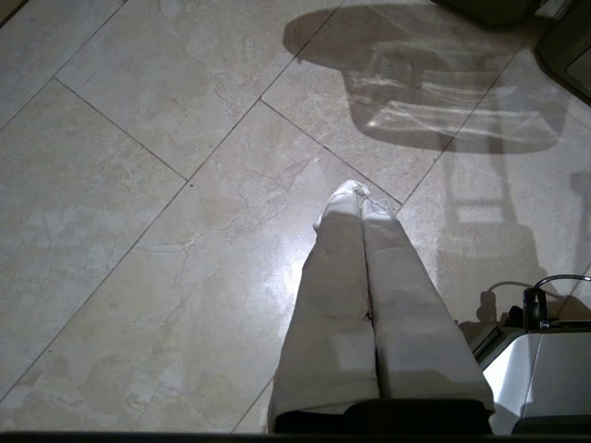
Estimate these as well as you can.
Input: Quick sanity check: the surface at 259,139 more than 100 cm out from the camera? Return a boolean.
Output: False
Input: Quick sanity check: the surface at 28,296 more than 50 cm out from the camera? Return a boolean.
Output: True
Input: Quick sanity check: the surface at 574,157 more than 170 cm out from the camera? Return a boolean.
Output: False
